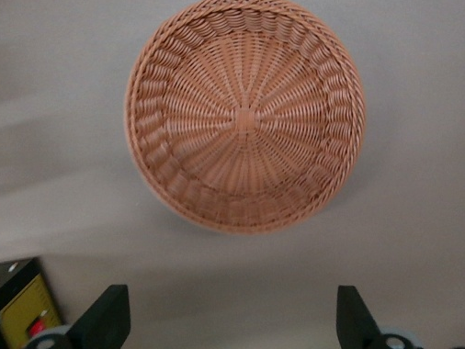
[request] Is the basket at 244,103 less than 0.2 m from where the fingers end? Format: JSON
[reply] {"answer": false}
